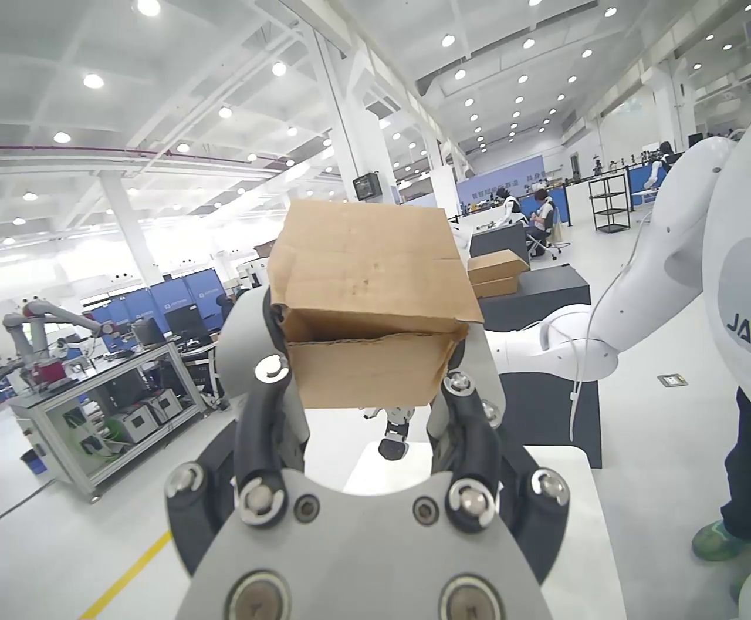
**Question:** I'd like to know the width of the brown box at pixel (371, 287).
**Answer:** Roughly 7.3cm.

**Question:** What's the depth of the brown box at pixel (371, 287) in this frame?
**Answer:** I'd estimate 10.4cm.

